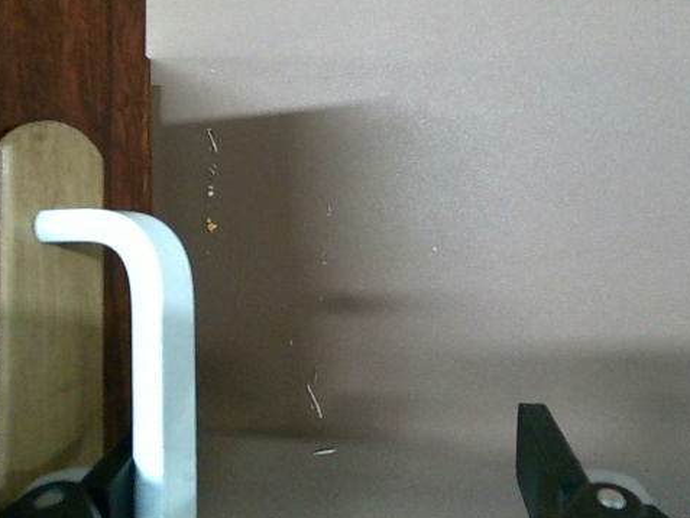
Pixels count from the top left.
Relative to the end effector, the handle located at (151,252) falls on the left.
